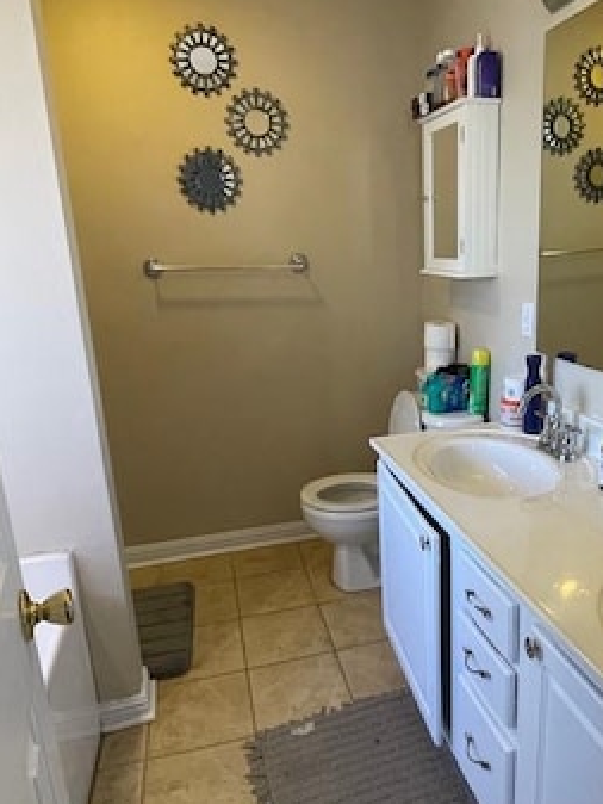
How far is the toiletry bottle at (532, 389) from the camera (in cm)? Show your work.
Endpoints: (536, 353), (531, 435)
True size ≈ 24.9 cm
Apparent size = sqrt((536 - 531)^2 + (435 - 353)^2) = 82 px
Focal length ≈ 640 px
Depth = focal length * true size / apparent size = 640 * 24.9 / 82 = 194.3 cm
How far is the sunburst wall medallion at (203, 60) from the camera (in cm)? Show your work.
Endpoints: (204, 23), (204, 98)
True size ≈ 28.5 cm
Apparent size = 98 - 23 = 75 px
Depth = focal length * true size / apparent size = 640 * 28.5 / 75 = 243.2 cm
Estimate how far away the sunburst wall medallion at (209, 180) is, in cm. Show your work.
Endpoints: (209, 146), (209, 214)
True size ≈ 27.4 cm
Apparent size = 214 - 146 = 68 px
Depth = focal length * true size / apparent size = 640 * 27.4 / 68 = 257.9 cm
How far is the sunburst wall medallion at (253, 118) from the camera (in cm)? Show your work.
Endpoints: (257, 87), (257, 156)
True size ≈ 27.6 cm
Apparent size = 156 - 87 = 69 px
Depth = focal length * true size / apparent size = 640 * 27.6 / 69 = 256.0 cm
